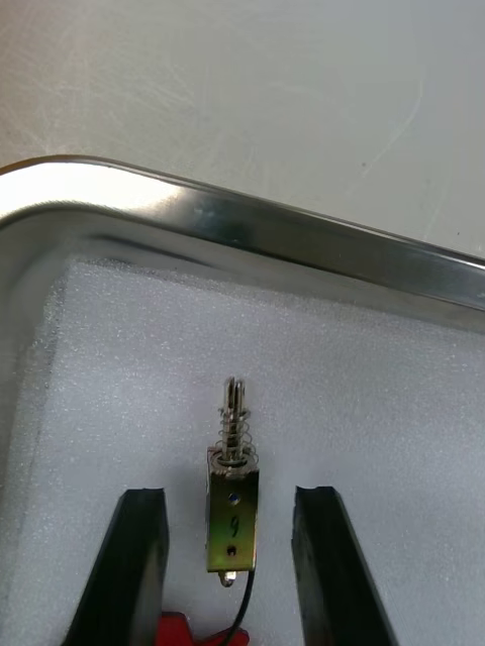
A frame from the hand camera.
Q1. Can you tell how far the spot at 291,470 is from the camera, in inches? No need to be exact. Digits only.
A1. 5

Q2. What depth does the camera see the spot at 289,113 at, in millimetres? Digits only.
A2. 115

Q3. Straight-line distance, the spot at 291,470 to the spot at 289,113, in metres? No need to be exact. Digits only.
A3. 0.11

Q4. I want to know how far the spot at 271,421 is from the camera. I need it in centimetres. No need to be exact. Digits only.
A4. 12

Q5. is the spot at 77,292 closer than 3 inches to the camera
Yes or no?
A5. no

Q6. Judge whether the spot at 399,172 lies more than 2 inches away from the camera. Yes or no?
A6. yes

